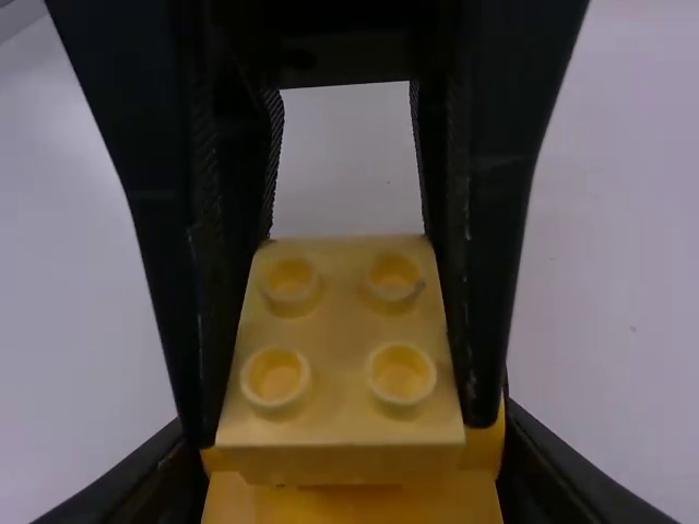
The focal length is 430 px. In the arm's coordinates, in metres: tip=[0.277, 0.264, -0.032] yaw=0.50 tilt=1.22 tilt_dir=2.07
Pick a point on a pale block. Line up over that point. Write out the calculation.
Pale block: pixel (341, 337)
Going straight down, the gripper lands at: (353, 424)
Offset right in the picture: about -0.001 m
Offset up in the picture: about 0.000 m
Picture right, in the arm's axes = (cos(yaw), sin(yaw)) = (cos(0.50), sin(0.50)) = (0.878, 0.479)
Picture up, in the arm's axes = (-sin(yaw), cos(yaw)) = (-0.479, 0.878)
Move = offset right * picture right + offset up * picture up = -0.001 * (0.878, 0.479) + 0.000 * (-0.479, 0.878) = (-0.001, 0.000) m
Goal = tip + move = (0.277, 0.264) + (-0.001, 0.000) = (0.276, 0.264) m
Distance to move = sqrt((-0.001)^2 + 0.000^2) = 0.001 m
Lined up before the move (within 0.02 m)? 0.001 < 0.02, so yes
